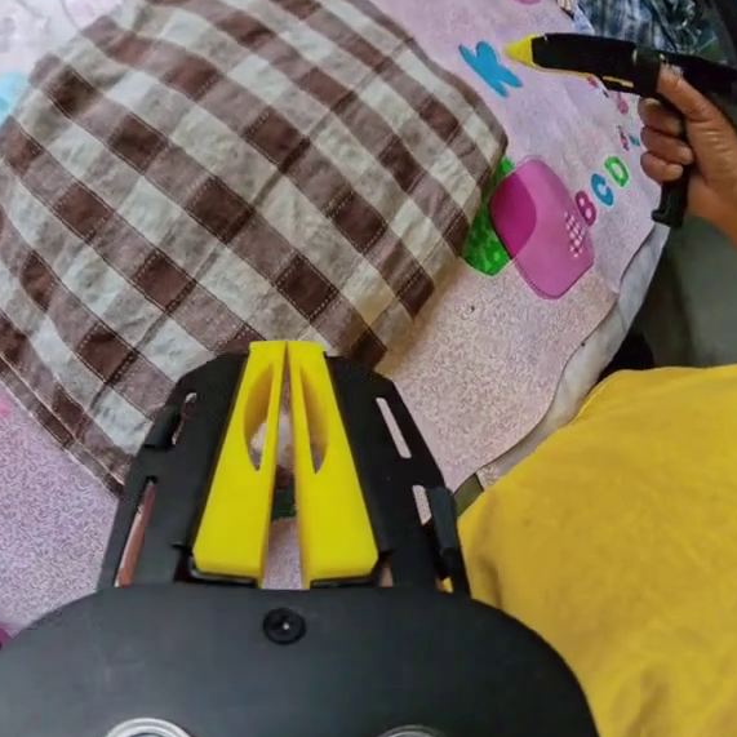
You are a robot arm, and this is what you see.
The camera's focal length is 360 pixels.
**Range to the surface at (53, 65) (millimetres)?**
approximately 140 mm

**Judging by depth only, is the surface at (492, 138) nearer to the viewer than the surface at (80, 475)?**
no

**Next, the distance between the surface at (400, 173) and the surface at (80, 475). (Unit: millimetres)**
approximately 345 mm

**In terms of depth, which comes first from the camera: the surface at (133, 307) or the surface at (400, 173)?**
the surface at (133, 307)

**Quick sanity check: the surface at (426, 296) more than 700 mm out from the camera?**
no

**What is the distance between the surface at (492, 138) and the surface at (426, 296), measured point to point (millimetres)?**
approximately 176 mm

